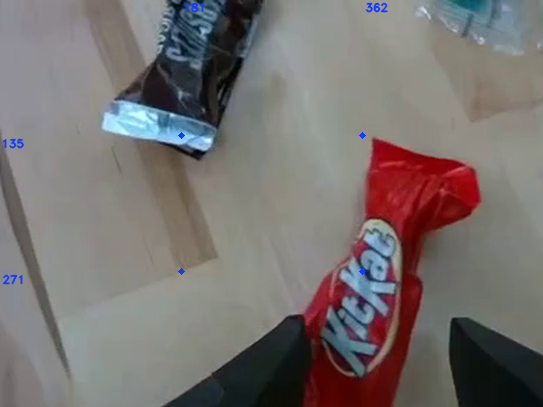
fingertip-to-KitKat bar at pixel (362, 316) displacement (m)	0.005 to the left, 0.010 up, 0.009 back
